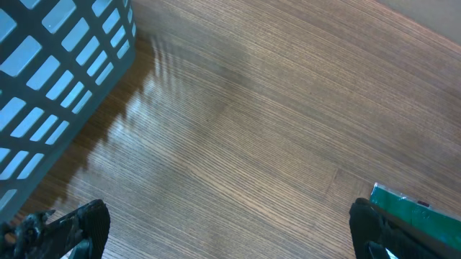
Find the gripper-frame vertical offset from the pointing axis to the green packet. I need it in cm. Down: 16.0 cm
Measure the sideways offset of the green packet from the jaws. I need it in cm. Right: 26.0 cm
how much further does the gripper need to advance to be level with the green packet
I need it in cm. About 13.8 cm
